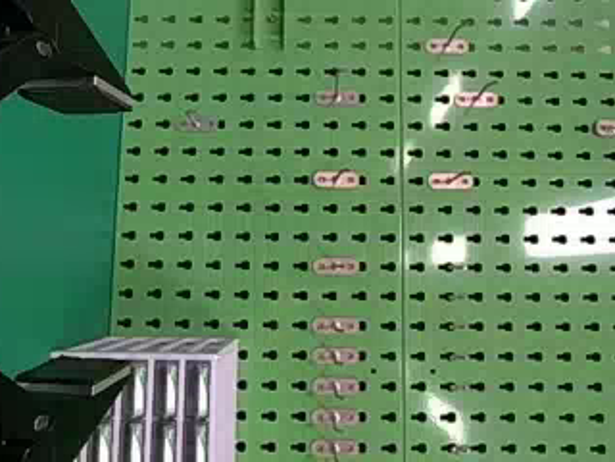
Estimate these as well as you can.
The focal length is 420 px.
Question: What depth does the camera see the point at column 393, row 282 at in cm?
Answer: 71 cm.

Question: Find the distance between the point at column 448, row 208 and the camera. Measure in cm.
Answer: 73 cm.

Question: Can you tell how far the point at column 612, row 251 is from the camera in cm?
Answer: 70 cm.

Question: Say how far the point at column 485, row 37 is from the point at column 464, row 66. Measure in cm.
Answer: 7 cm.

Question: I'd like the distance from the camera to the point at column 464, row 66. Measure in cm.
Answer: 74 cm.

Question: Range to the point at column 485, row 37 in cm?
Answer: 75 cm.

